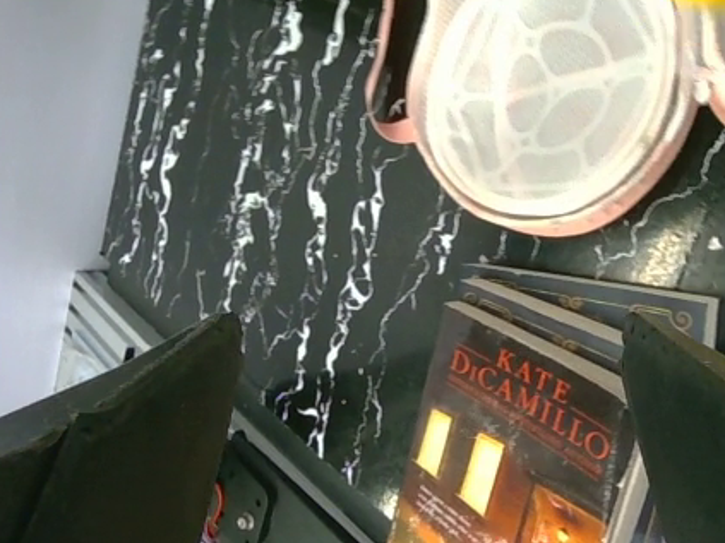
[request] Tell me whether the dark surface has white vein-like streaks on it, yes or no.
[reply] Yes, it does.
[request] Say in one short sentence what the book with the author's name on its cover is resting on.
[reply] The book is on top of other dark books.
[request] How far apart, point to point, are the surface at (623,0) and the spot near (556,98)? Reply in plain English.
[reply] I get 6.2 centimetres.
[request] From where this photo was taken, how far away is the spot near (556,98)? Reply in plain English.
[reply] 35.9 centimetres, roughly.
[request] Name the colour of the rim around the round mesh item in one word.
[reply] Pink
[request] Which one is farther, camera-wise: the surface at (24,31) or the surface at (535,47)? Reply in plain English.
[reply] The surface at (24,31) is the more distant one.
